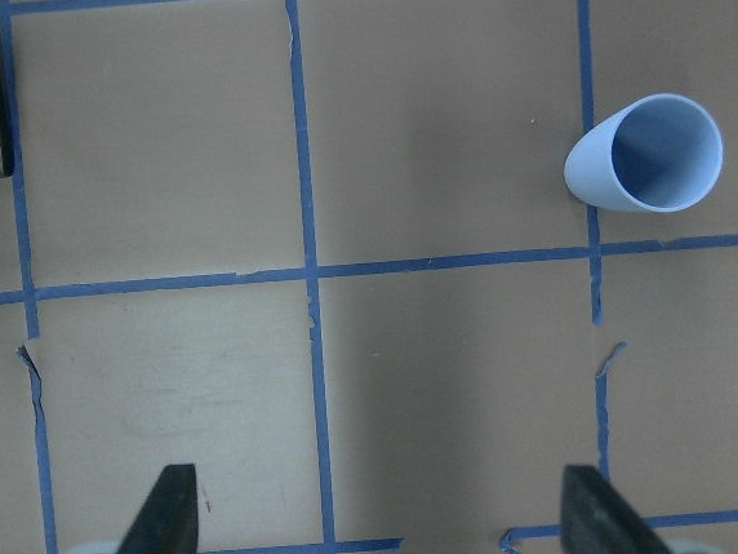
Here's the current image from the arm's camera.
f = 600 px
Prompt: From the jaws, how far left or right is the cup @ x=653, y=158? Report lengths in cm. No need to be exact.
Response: right: 24 centimetres

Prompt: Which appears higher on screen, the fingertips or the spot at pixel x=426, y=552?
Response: the fingertips

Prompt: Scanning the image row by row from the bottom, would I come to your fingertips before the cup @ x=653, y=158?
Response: yes

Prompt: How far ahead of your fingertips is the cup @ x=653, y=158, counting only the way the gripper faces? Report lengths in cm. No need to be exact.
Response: around 32 centimetres

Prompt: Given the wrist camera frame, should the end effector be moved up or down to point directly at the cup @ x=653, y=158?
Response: up

